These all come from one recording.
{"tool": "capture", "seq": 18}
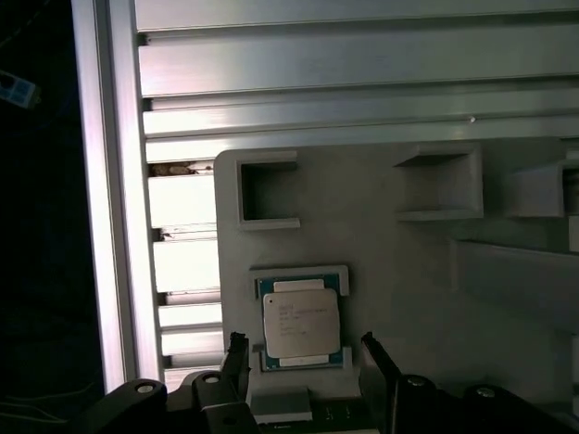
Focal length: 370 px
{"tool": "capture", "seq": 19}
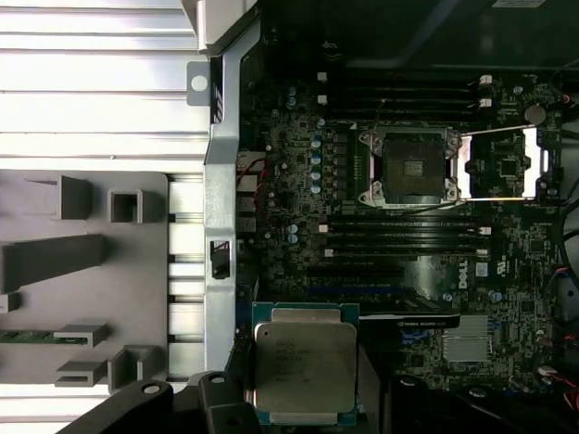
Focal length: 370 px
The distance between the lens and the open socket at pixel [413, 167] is 343 mm.
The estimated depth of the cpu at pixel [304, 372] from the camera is 151 mm.
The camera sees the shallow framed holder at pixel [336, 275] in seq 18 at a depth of 210 mm.
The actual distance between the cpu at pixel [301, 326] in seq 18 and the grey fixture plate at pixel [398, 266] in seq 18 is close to 70 mm.
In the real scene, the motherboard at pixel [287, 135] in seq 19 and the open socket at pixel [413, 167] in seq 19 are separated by 120 mm, point to point.
